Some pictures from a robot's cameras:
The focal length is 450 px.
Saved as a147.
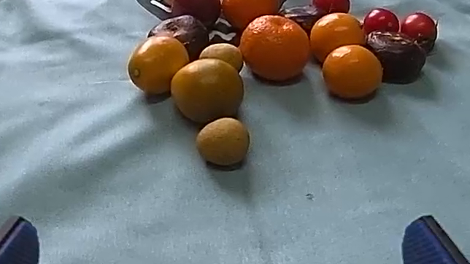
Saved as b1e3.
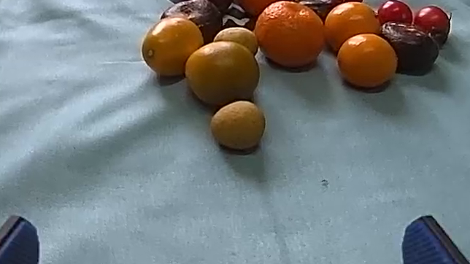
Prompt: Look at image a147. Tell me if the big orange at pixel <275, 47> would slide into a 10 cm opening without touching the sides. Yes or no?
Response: Yes.

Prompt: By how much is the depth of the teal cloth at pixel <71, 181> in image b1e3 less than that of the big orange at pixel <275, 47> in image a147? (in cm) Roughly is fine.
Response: 7 cm.

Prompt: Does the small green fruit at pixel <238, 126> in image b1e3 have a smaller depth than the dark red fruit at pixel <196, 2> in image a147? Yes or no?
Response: Yes.

